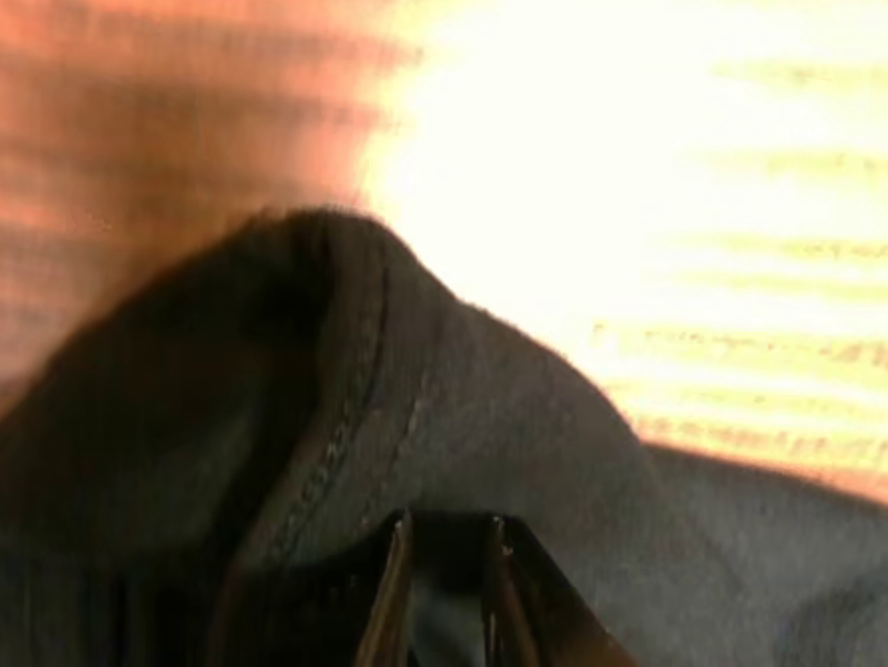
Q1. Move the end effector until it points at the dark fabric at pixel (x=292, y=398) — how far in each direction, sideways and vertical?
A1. 2.2 centimetres left / 2.0 centimetres up.

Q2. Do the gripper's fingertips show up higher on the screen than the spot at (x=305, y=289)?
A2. No.

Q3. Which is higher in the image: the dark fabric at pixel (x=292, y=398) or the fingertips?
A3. The dark fabric at pixel (x=292, y=398).

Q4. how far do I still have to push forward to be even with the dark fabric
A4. 0.7 centimetres.

